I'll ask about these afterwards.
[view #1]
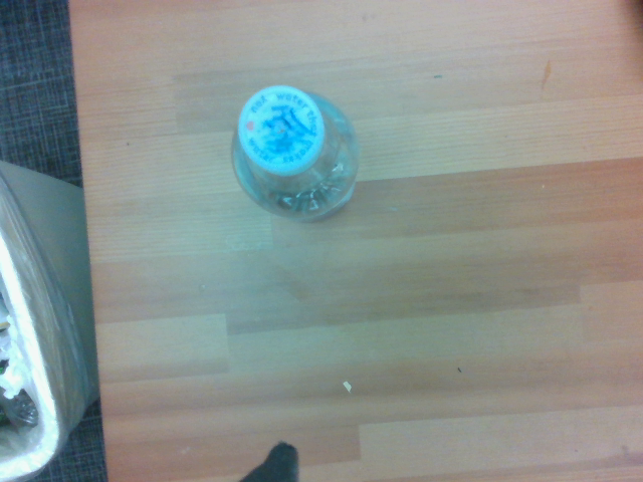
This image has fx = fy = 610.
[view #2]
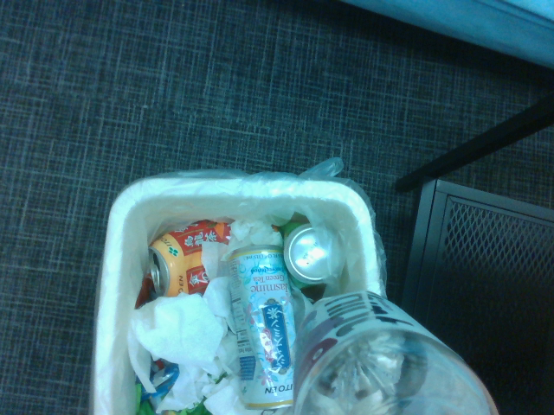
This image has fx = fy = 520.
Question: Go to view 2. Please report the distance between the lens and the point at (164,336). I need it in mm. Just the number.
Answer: 549

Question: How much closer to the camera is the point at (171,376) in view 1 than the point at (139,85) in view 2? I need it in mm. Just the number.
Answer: 286

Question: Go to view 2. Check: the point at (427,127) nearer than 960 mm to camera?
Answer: yep

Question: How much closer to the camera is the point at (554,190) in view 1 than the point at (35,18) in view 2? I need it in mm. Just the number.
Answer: 280

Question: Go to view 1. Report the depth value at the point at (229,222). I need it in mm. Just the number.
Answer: 424

